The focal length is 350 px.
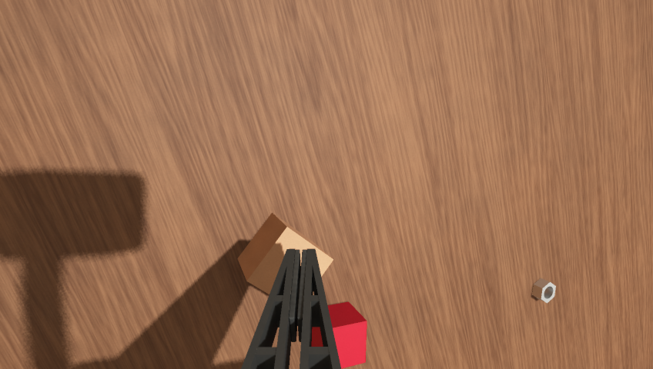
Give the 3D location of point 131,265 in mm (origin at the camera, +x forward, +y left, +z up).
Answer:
(176, 98, -41)

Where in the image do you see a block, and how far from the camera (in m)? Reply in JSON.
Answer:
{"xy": [346, 334], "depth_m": 0.199}

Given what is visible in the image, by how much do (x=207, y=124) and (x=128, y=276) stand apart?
86 millimetres

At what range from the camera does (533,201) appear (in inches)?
10.98

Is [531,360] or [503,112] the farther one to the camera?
[531,360]

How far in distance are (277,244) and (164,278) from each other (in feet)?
0.215

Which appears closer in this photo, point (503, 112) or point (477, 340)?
point (503, 112)

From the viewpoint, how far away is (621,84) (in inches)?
11.77

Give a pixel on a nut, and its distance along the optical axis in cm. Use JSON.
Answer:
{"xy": [544, 290], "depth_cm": 28.6}

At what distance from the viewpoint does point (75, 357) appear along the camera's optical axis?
0.173m

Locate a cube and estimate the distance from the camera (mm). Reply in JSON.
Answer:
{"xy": [272, 251], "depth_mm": 170}

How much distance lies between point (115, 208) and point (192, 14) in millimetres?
102

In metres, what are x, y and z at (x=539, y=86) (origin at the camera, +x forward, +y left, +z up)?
(0.263, -0.160, 0.074)

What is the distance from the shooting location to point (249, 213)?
19.5 centimetres

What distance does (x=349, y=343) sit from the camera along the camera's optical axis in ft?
0.657

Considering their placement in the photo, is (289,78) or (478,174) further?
(478,174)

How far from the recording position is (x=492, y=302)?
0.278 m

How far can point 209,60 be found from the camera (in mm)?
176

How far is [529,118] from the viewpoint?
264 mm

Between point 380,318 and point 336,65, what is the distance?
167mm
